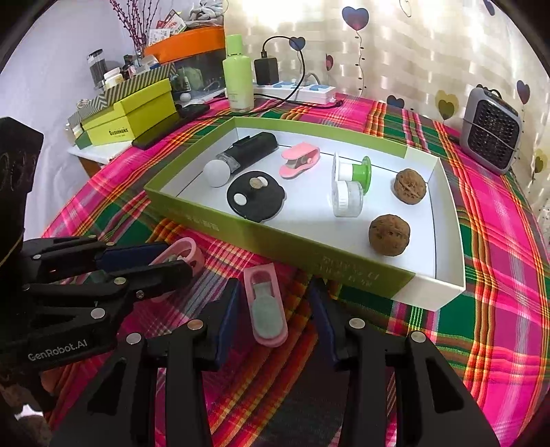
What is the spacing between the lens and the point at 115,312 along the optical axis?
0.07m

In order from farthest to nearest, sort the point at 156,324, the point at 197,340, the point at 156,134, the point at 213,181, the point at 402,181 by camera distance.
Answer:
the point at 156,134
the point at 213,181
the point at 402,181
the point at 156,324
the point at 197,340

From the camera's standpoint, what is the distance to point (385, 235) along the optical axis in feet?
0.40

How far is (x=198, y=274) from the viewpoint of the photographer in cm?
14.1

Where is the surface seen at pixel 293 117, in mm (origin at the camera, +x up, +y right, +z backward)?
(177, 31, -296)

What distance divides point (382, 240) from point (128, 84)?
51.9cm

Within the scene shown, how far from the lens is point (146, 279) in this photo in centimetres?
10.0

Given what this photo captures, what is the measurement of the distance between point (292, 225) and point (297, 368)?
10.2 centimetres

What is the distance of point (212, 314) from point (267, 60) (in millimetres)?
477

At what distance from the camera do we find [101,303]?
6.9 centimetres

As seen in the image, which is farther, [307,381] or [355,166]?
[355,166]

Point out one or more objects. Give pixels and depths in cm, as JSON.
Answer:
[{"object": "box", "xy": [447, 220], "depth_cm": 12.2}]

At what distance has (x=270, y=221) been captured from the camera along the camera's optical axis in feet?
0.54

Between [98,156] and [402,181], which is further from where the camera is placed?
[98,156]

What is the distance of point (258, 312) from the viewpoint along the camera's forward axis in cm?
10.1

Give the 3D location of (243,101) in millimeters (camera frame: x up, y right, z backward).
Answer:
(233, -54, -328)

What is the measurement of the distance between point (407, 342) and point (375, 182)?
159 mm

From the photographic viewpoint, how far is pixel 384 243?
124 mm
